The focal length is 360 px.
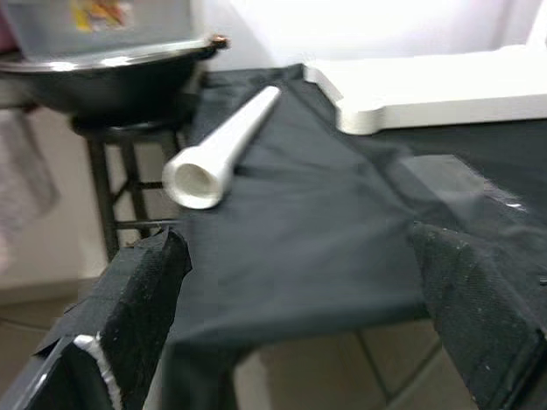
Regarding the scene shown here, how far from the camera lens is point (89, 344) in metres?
0.060

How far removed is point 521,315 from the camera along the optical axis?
6.3cm

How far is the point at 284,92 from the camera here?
2.155 feet

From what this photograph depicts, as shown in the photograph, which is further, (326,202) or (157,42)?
(157,42)

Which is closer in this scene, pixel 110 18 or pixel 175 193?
pixel 175 193

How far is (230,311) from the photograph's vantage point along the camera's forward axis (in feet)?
0.798

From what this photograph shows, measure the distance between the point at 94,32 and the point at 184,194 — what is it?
484 millimetres

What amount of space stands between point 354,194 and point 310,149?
11.2cm

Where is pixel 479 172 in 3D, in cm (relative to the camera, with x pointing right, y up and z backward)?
(22.3, 3.5, -38.5)

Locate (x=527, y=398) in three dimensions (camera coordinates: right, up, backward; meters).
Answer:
(0.044, -0.034, -0.062)

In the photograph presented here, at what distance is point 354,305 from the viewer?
24.3 centimetres

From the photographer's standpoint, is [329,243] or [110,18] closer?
[329,243]

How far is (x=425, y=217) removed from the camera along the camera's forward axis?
1.041ft

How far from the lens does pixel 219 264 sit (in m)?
0.278

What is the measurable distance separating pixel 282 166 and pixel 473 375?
338mm

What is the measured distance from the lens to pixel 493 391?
0.068 metres

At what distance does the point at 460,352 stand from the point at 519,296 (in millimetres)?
21

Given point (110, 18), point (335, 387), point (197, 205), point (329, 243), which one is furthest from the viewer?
point (335, 387)

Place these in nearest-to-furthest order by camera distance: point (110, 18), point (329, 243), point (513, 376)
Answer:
point (513, 376) < point (329, 243) < point (110, 18)

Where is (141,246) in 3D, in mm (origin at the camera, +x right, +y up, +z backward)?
(-32, -10, -88)

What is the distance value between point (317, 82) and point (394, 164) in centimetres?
34.9

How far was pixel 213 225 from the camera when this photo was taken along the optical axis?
31.6cm

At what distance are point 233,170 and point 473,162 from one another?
0.272 metres
